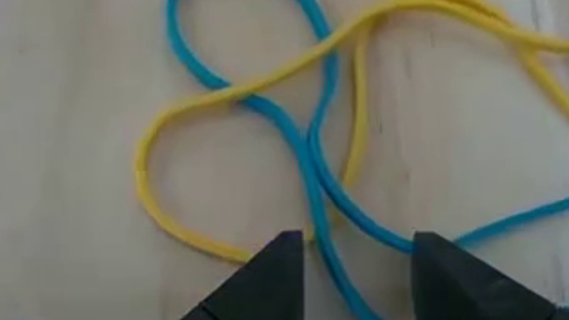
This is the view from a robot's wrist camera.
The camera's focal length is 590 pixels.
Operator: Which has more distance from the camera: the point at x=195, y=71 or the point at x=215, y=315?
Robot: The point at x=195, y=71, I'd say.
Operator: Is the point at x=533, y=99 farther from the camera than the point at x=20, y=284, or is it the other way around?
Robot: The more distant is the point at x=533, y=99.
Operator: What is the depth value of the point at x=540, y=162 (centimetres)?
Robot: Roughly 12.6 centimetres from the viewpoint.
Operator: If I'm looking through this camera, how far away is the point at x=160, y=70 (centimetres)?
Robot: Estimated at 11.8 centimetres.
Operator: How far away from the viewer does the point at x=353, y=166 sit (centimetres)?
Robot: Close to 11.7 centimetres.
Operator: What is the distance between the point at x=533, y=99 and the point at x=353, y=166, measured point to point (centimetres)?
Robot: Around 4.7 centimetres.
